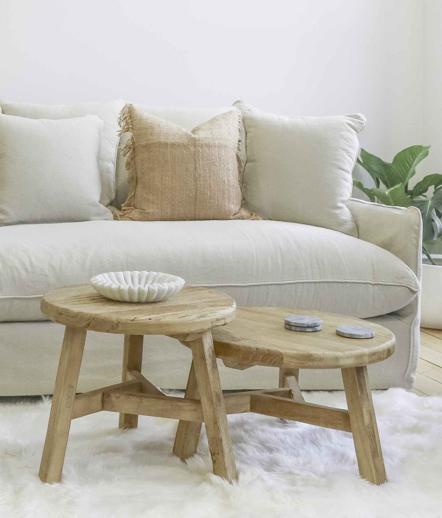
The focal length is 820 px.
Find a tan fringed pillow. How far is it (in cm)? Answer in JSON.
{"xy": [181, 169], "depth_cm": 322.7}
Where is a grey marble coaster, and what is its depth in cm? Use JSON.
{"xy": [354, 331], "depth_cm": 215.4}
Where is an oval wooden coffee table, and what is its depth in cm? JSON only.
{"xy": [293, 357], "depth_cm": 200.8}
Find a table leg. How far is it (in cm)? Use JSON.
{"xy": [61, 405], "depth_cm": 202.6}
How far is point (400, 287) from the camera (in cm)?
284.1
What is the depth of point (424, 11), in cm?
434.4
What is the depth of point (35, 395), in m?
2.69
